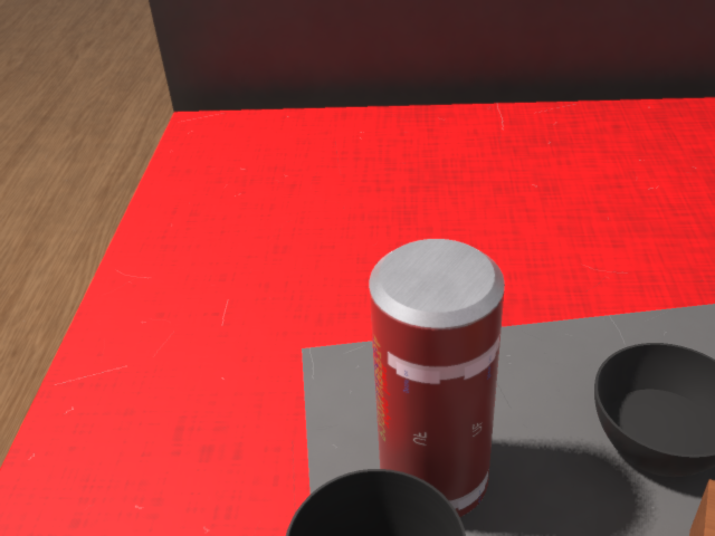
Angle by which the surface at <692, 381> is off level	68°
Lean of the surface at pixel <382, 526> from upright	8°
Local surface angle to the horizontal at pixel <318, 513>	83°
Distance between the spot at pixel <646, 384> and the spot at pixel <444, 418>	157mm
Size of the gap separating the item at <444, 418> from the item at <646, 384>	57mm
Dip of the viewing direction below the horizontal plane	39°
